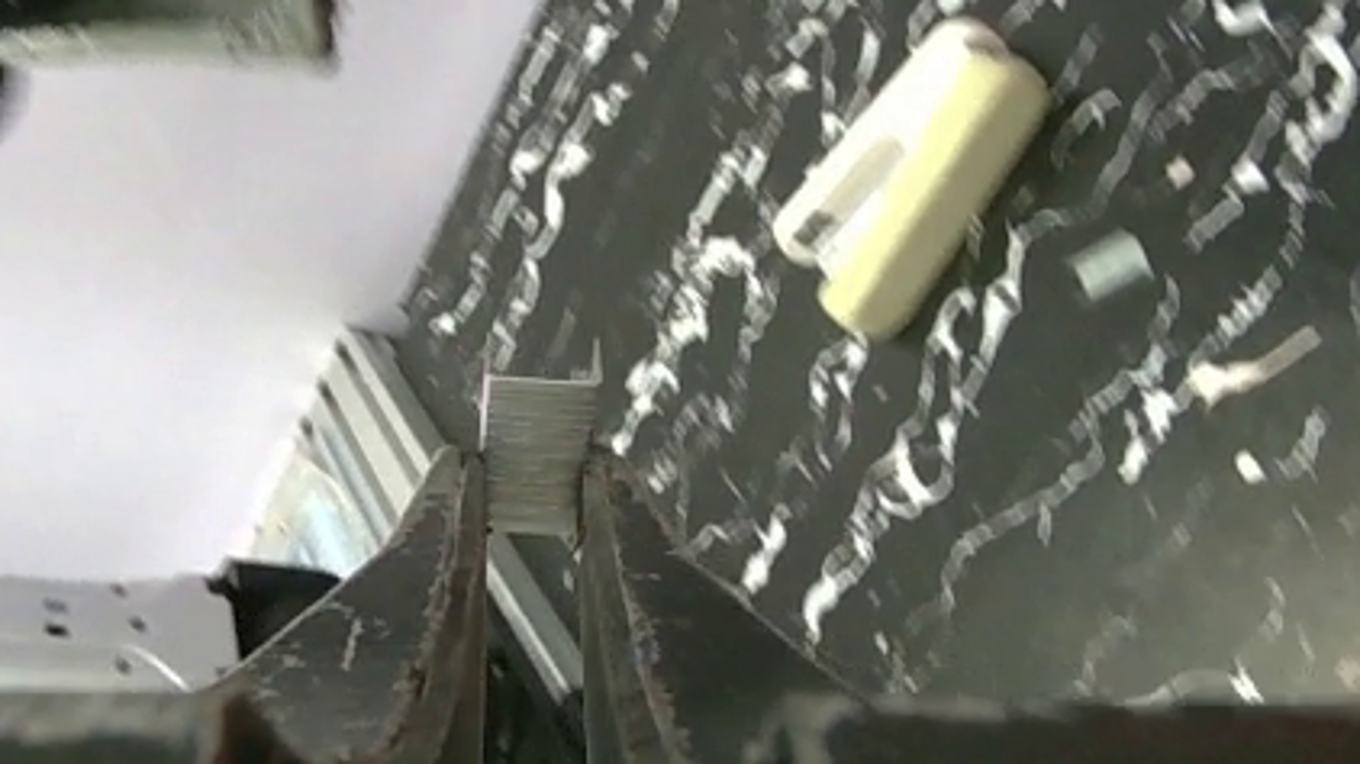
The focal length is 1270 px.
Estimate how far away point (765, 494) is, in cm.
47.9
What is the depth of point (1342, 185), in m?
0.33
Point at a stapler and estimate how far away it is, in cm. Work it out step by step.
Pixel: (932, 185)
Edge pixels: (820, 298), (1008, 48)
Span in pixels = sqrt((1008 - 820)**2 + (298 - 48)**2) = 313 px
Real span ~ 10.2 cm
Depth = focal length * real span / span in pixels = 1270 * 10.2 / 313 = 41.4 cm
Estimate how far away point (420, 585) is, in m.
0.10
